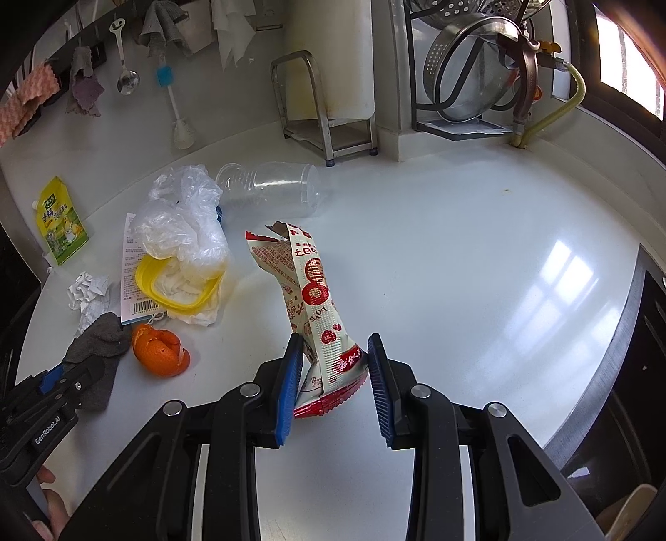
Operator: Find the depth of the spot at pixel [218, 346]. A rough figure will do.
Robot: 16 centimeters.
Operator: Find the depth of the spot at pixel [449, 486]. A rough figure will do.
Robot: 4 centimeters.
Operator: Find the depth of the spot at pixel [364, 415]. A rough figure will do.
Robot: 12 centimeters.
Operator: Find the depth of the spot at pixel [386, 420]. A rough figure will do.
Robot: 7 centimeters.
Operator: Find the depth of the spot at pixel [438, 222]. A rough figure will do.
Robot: 22 centimeters.
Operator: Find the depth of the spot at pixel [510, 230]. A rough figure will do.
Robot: 20 centimeters.
